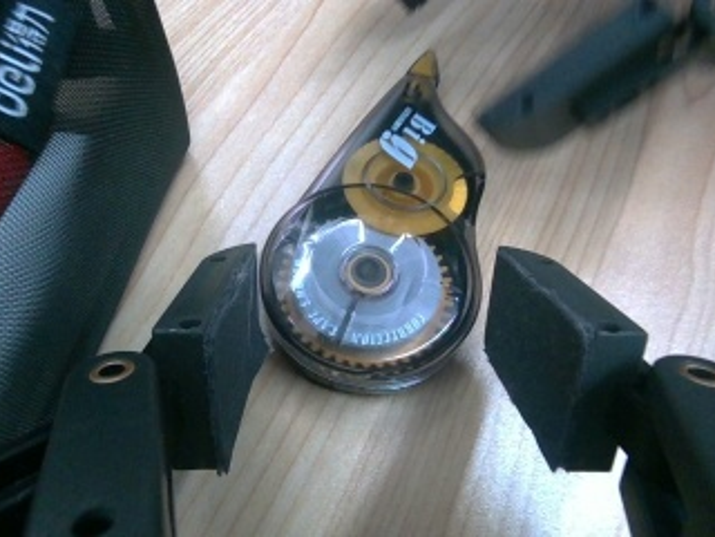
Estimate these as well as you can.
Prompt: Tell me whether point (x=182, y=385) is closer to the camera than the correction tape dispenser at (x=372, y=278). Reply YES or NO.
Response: YES

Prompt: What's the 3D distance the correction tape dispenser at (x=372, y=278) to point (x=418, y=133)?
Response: Between the correction tape dispenser at (x=372, y=278) and point (x=418, y=133), the distance is 3.5 cm.

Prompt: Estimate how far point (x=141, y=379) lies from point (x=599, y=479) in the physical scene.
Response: Point (x=141, y=379) lies at a distance from point (x=599, y=479) of about 9.5 cm.

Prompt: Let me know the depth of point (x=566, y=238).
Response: The depth of point (x=566, y=238) is 13.3 cm.

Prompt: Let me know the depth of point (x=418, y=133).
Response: The distance between the lens and point (x=418, y=133) is 10.3 cm.

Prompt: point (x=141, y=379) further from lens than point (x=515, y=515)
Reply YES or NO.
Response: NO

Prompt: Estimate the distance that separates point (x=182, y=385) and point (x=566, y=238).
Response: Measured point to point, point (x=182, y=385) and point (x=566, y=238) are 10.7 cm apart.

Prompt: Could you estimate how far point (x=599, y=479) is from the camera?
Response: The photo places point (x=599, y=479) at a depth of 10.5 cm.

